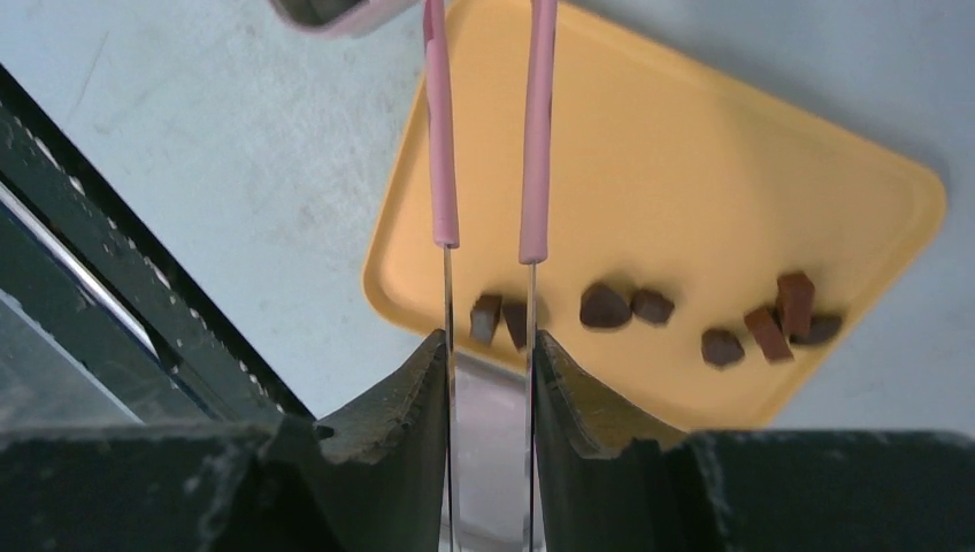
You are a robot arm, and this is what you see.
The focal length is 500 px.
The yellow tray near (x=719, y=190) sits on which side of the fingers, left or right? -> Right.
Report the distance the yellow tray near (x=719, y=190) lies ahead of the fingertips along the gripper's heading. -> 14.7 cm.
